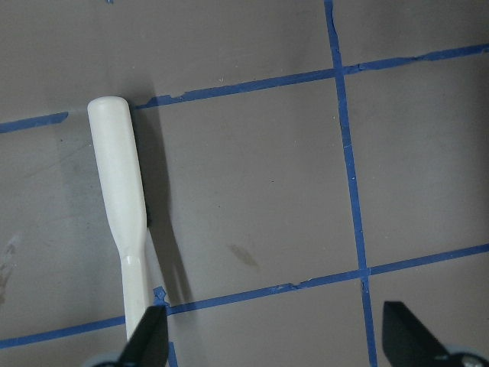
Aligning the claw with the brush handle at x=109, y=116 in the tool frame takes 143 mm to the left and 101 mm up.
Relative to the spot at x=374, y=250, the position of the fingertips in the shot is lower.
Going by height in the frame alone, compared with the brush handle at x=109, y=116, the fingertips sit lower.
